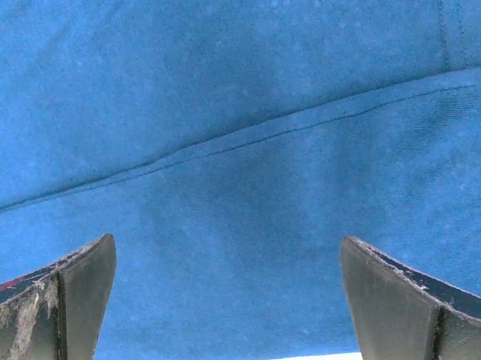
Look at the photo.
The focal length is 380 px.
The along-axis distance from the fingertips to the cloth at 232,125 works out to 0.052 metres.
